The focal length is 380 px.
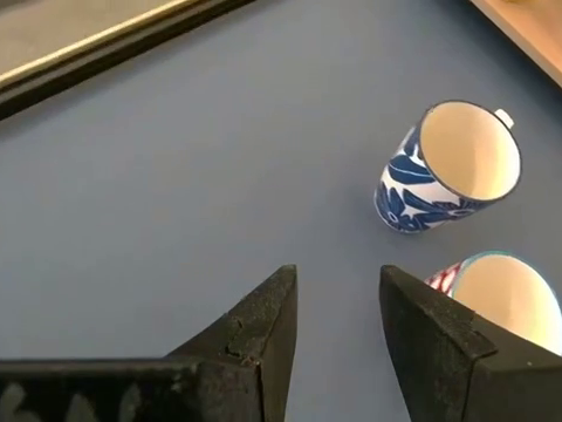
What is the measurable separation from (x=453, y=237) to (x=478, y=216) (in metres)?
0.039

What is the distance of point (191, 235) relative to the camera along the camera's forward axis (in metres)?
0.321

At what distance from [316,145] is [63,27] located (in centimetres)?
27.0

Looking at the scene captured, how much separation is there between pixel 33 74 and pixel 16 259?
15.7 centimetres

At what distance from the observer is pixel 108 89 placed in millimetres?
354

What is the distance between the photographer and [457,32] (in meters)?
0.451

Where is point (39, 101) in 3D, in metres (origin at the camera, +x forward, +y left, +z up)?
(0.339, 0.208, 0.094)

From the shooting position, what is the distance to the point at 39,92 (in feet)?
1.099

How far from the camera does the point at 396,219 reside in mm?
329

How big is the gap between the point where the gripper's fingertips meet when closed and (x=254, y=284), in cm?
21.4

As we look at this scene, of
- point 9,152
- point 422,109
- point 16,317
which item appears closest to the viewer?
point 16,317

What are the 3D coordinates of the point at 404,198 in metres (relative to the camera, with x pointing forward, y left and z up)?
(0.293, -0.098, 0.010)

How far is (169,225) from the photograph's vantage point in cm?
32.1

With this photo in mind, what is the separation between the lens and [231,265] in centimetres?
31.7

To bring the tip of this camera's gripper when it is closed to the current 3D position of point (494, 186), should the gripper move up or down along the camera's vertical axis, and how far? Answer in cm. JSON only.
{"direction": "up", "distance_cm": 3.8}

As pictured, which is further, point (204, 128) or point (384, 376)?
point (204, 128)

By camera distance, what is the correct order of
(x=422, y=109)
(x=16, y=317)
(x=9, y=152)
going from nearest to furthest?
(x=16, y=317) < (x=9, y=152) < (x=422, y=109)

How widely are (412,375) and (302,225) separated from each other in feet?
0.849

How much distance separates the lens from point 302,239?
0.333 metres

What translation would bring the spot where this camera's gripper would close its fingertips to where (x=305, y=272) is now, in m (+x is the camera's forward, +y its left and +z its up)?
(0.216, -0.004, -0.033)

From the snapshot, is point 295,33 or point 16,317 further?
point 295,33

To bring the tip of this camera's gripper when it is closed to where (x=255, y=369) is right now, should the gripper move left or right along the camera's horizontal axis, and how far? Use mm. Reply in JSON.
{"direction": "left", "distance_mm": 21}

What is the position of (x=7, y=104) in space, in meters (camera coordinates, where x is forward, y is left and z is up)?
(0.325, 0.224, 0.087)

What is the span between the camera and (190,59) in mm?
378

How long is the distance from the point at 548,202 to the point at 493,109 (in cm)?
12.0

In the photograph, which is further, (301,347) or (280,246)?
(280,246)

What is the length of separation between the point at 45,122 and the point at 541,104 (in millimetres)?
525
